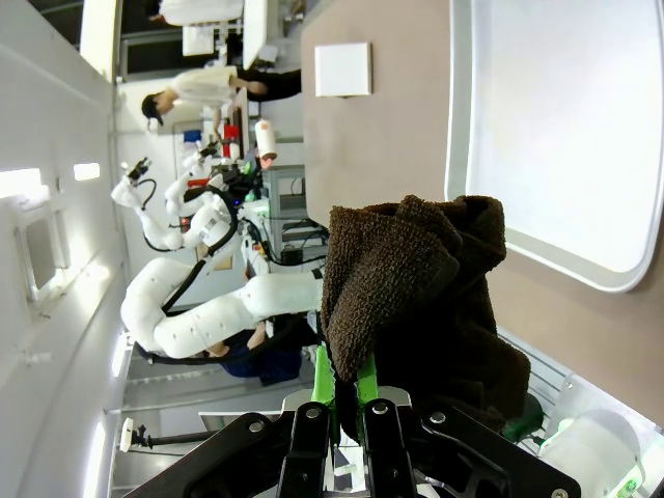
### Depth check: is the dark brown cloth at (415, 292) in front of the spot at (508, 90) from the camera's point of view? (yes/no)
yes

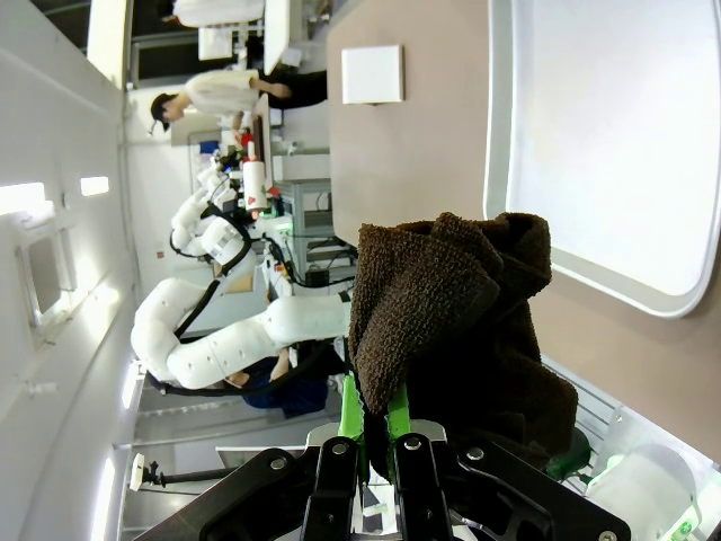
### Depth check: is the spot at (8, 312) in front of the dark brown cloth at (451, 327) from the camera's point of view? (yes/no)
no

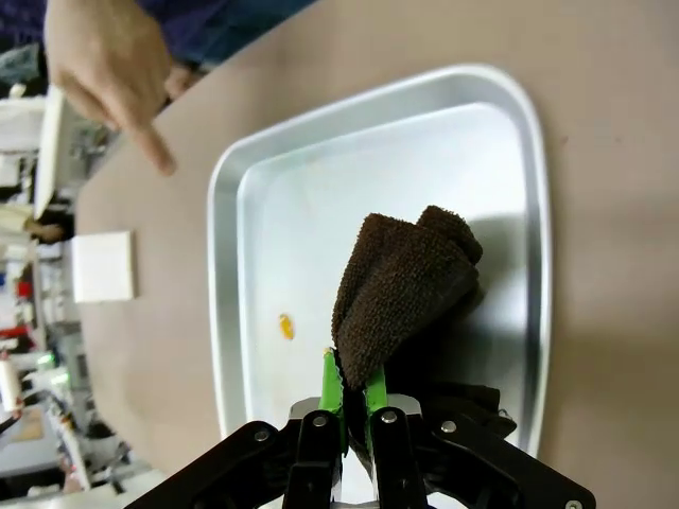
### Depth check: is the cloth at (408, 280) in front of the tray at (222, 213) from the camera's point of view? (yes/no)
yes

